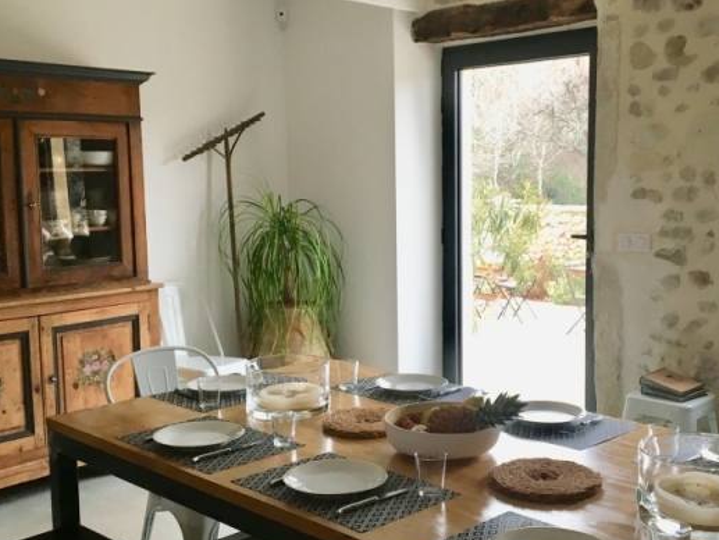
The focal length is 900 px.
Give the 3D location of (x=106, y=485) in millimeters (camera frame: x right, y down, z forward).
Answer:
(-1188, 1011, 4277)

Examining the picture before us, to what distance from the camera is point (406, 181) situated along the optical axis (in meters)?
4.99

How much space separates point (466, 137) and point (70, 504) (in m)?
3.20

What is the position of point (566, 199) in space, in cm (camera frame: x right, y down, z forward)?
(107, -36, 460)

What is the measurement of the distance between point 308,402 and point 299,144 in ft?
10.3

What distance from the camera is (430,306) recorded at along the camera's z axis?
5.22 metres

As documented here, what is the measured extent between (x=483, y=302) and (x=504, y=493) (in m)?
3.21

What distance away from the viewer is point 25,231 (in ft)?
13.1

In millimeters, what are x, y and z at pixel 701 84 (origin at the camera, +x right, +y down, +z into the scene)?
(1473, -799, 3835)

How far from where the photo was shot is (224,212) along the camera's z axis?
5312mm

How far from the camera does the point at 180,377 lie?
4199 mm

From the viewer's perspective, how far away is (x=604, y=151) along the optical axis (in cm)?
421

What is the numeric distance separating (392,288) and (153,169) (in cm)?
146

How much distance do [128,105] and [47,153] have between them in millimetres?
450

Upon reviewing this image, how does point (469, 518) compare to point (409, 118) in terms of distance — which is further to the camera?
point (409, 118)

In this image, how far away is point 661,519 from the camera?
168 centimetres

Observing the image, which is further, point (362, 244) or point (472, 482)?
point (362, 244)

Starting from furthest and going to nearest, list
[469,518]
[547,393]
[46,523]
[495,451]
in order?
[547,393], [46,523], [495,451], [469,518]

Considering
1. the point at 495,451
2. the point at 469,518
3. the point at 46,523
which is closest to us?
the point at 469,518

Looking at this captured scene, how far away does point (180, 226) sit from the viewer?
16.7 feet

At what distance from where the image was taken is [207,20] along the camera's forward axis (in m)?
5.13

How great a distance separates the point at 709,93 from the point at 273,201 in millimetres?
2580

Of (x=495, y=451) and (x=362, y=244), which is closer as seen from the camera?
(x=495, y=451)
